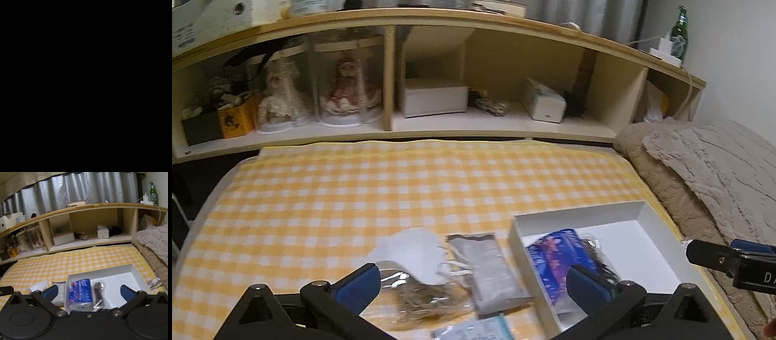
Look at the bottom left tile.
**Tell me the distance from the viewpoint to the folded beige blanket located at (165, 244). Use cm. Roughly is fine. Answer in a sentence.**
The folded beige blanket located at (165, 244) appears at a camera distance of 33 cm.

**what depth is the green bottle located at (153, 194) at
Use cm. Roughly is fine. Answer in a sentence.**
Along the camera's viewing axis, the green bottle located at (153, 194) is 58 cm out.

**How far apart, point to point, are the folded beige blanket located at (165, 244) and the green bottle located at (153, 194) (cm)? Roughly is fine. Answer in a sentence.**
The segment joining the folded beige blanket located at (165, 244) and the green bottle located at (153, 194) has a length of 64 cm.

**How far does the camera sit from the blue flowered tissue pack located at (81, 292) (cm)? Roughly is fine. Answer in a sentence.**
From the viewpoint of this photo, the blue flowered tissue pack located at (81, 292) is 33 cm away.

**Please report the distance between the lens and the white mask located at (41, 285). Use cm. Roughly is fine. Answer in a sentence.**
The estimated depth of the white mask located at (41, 285) from the camera is 41 cm.

